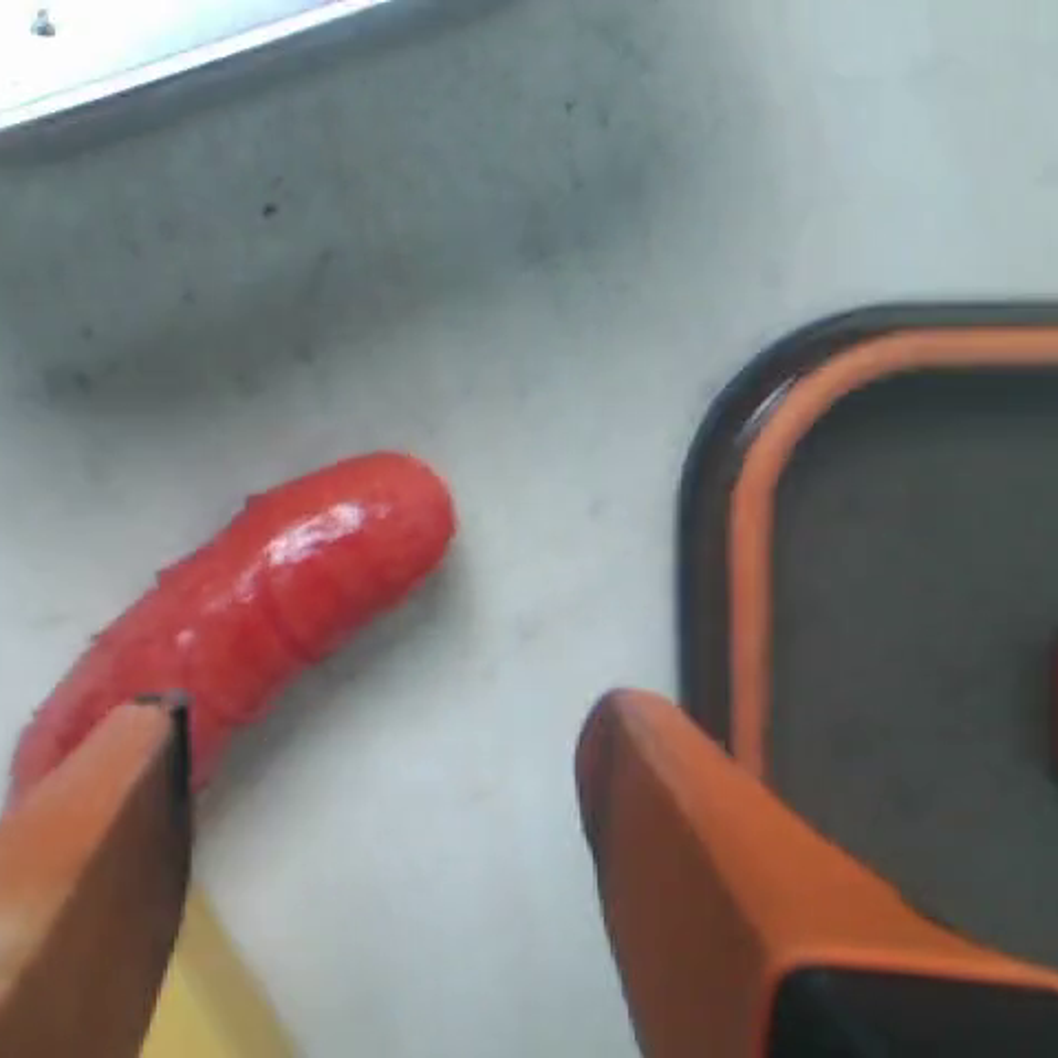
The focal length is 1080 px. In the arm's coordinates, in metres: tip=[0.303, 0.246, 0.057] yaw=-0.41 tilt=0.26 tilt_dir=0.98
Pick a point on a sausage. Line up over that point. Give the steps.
Sausage: pixel (258, 602)
Going straight down, the gripper lands at: (375, 624)
Gap right in the picture ≈ -0.018 m
Gap up in the picture ≈ 0.009 m
Picture right, in the arm's axes = (cos(yaw), sin(yaw)) = (cos(-0.41), sin(-0.41)) = (0.917, -0.399)
Picture up, in the arm's axes = (-sin(yaw), cos(yaw)) = (0.399, 0.917)
Move = gap right × picture right + gap up × picture up = -0.018 × (0.917, -0.399) + 0.009 × (0.399, 0.917) = (-0.013, 0.015) m
Target = tip + move = (0.303, 0.246) + (-0.013, 0.015) = (0.290, 0.261) m
Distance to move = √((-0.013)² + 0.015²) = 0.01985 m
Lined up to begin with (within 0.02 m)? 0.01985 < 0.02, so yes
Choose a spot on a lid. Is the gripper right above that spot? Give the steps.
Lid: pixel (937, 598)
Going straight down, the gripper lands at: (375, 624)
Gap right in the picture ≈ 0.106 m
Gap up in the picture ≈ 0.005 m
Picture right, in the arm's axes = (cos(yaw), sin(yaw)) = (cos(-0.41), sin(-0.41)) = (0.917, -0.399)
Picture up, in the arm's axes = (-sin(yaw), cos(yaw)) = (0.399, 0.917)
Move = gap right × picture right + gap up × picture up = 0.106 × (0.917, -0.399) + 0.005 × (0.399, 0.917) = (0.099, -0.038) m
Target = tip + move = (0.303, 0.246) + (0.099, -0.038) = (0.402, 0.208) m
Distance to move = √(0.099² + (-0.038)²) = 0.106 m
Lined up (within 0.02 m)? 0.106 ≥ 0.02, so no
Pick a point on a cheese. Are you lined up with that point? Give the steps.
Cheese: pixel (221, 999)
Going straight down, the gripper lands at: (375, 624)
Gap right in the picture ≈ -0.024 m
Gap up in the picture ≈ -0.056 m
Picture right, in the arm's axes = (cos(yaw), sin(yaw)) = (cos(-0.41), sin(-0.41)) = (0.917, -0.399)
Picture up, in the arm's axes = (-sin(yaw), cos(yaw)) = (0.399, 0.917)
Move = gap right × picture right + gap up × picture up = -0.024 × (0.917, -0.399) + (-0.056) × (0.399, 0.917) = (-0.044, -0.042) m
Target = tip + move = (0.303, 0.246) + (-0.044, -0.042) = (0.259, 0.204) m
Distance to move = √((-0.044)² + (-0.042)²) = 0.061 m
Lined up (within 0.02 m)? 0.061 ≥ 0.02, so no
